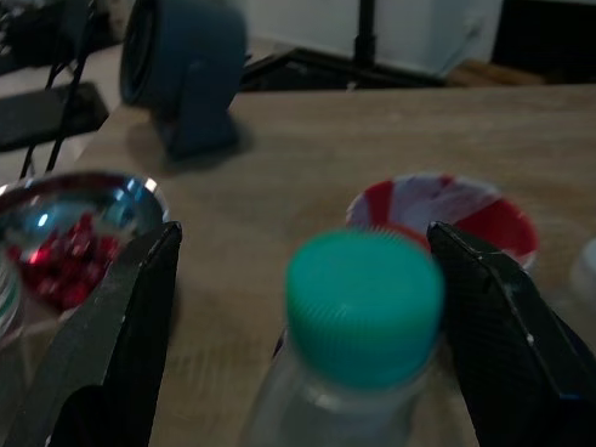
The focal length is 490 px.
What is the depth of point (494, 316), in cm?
7.8
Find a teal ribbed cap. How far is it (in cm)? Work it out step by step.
Position in the image: (363, 289)
Edge pixels: (364, 232), (364, 388)
Span in pixels = 388 − 232 = 156 px
Physical span ≈ 3.0 cm
Depth = focal length × physical span / span in pixels = 490 × 3.0 / 156 = 9.4 cm
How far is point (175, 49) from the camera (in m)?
0.48
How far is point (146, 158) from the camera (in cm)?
55.2
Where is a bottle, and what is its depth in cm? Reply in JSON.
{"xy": [345, 405], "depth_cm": 8.7}
